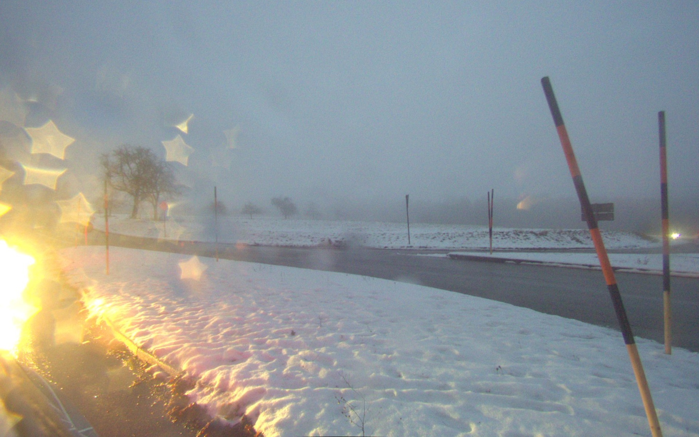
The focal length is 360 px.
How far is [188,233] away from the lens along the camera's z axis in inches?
1194

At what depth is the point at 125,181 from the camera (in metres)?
39.8

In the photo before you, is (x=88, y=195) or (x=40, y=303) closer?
(x=40, y=303)

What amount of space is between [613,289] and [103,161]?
52.8 m

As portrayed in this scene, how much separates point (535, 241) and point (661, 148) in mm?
24214

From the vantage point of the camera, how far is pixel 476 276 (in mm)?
8884

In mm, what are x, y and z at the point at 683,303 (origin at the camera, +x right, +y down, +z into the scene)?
(5902, 1446, 6308)

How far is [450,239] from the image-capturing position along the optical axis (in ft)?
76.2

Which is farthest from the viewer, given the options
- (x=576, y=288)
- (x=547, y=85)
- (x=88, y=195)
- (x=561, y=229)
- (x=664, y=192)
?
(x=88, y=195)

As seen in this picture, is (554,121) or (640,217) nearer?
(640,217)

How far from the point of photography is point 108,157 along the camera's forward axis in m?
46.5

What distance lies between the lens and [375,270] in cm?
1025

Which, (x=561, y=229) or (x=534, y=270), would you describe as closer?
(x=534, y=270)

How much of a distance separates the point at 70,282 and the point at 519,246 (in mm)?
20812

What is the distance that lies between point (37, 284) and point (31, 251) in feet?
41.2

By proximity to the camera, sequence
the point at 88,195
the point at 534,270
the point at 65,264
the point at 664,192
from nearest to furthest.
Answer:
the point at 664,192 → the point at 534,270 → the point at 65,264 → the point at 88,195

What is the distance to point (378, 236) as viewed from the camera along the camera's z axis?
76.9 feet

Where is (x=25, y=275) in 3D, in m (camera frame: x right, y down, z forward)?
(-8.70, 1.55, 9.91)

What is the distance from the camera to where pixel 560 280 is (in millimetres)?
8607

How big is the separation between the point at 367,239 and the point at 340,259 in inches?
389

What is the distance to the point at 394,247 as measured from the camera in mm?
19690

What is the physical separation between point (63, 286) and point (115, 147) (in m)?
41.8

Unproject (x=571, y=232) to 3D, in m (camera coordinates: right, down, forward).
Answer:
(19.97, 1.33, 31.92)
